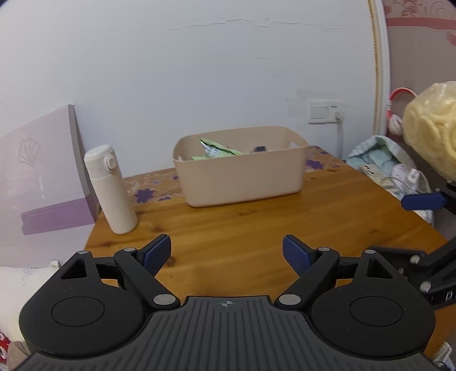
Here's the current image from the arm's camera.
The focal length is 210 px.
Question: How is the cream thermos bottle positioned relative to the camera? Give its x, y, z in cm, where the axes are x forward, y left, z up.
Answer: 37.4, 23.2, -0.2

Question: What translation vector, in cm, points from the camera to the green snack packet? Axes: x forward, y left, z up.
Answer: 43.6, 2.2, 8.1

